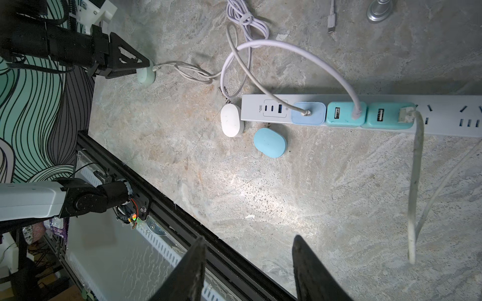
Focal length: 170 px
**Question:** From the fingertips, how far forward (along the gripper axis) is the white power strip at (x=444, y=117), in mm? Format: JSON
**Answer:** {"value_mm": 131}

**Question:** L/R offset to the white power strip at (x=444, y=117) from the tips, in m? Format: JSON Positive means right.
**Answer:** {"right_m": 0.232}

